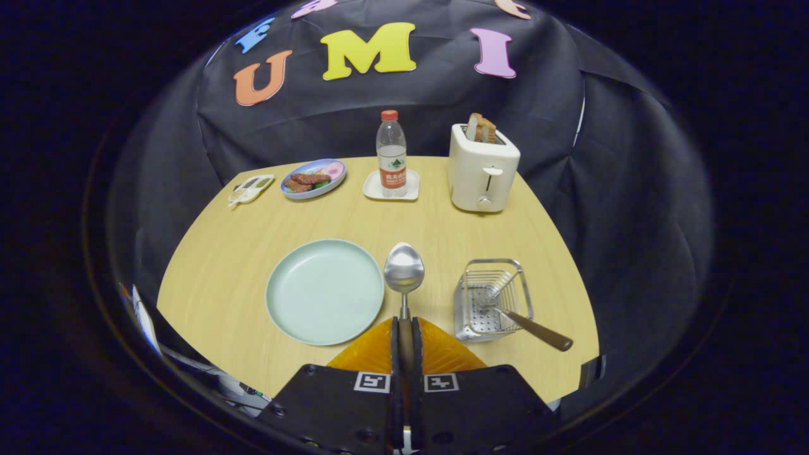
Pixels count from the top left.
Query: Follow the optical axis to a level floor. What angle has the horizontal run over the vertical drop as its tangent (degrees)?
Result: Approx. 44 deg
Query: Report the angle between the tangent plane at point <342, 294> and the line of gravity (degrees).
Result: Approx. 89 deg
